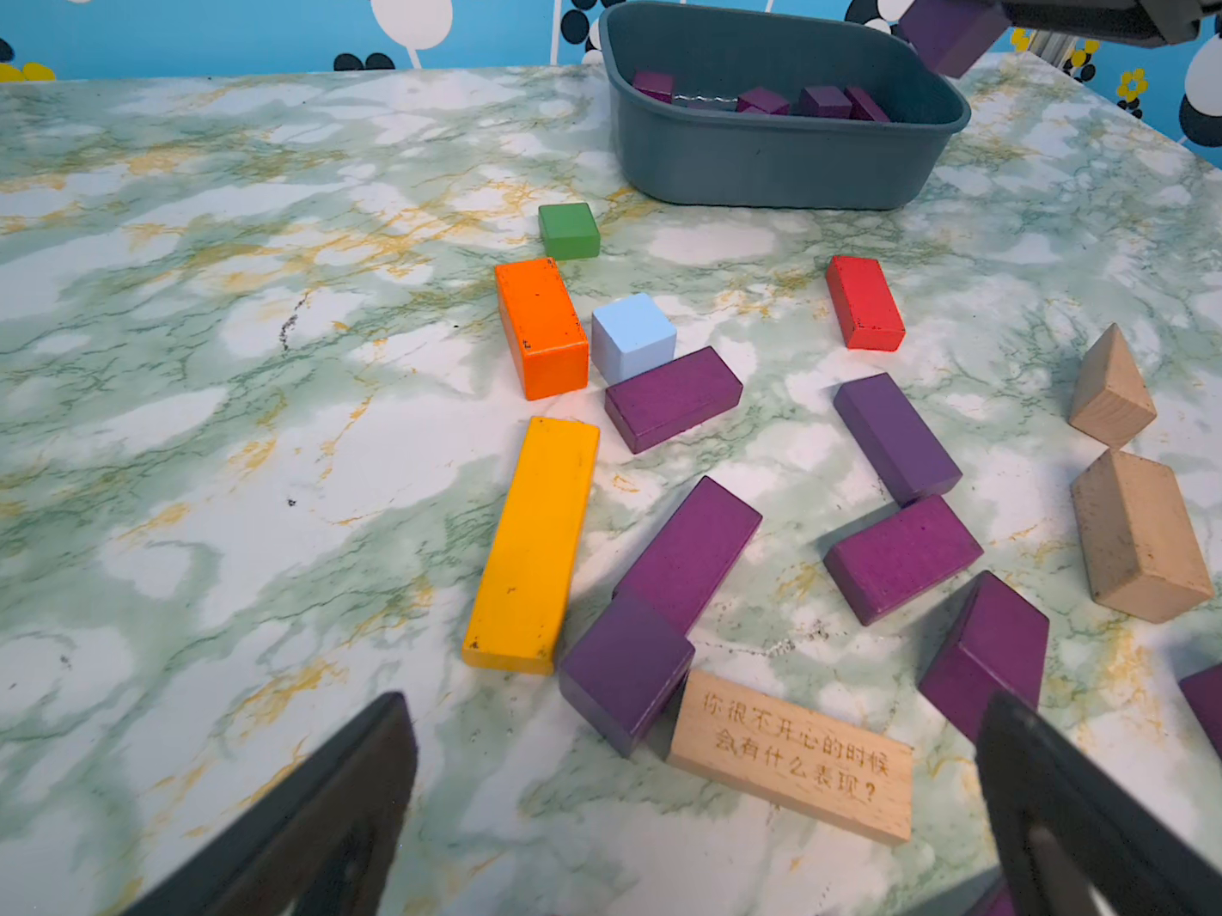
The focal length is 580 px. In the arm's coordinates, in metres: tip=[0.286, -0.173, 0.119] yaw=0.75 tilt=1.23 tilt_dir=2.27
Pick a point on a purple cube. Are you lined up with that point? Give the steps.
Purple cube: pixel (621, 668)
Going straight down, the gripper lands at: (631, 835)
Error right in the picture ≈ -0.006 m
Error up in the picture ≈ 0.036 m
Picture right, in the arm's axes = (cos(yaw), sin(yaw)) = (cos(0.75), sin(0.75)) = (0.732, 0.682)
Picture up, in the arm's axes = (-sin(yaw), cos(yaw)) = (-0.682, 0.732)
Move = error right * picture right + error up * picture up = -0.006 * (0.732, 0.682) + 0.036 * (-0.682, 0.732) = (-0.029, 0.022) m
New position = tip + move = (0.286, -0.173) + (-0.029, 0.022) = (0.257, -0.151) m
Length of the move = sqrt((-0.029)^2 + 0.022^2) = 0.036 m
Lined up (within 0.02 m)? 0.036 >= 0.02, so no
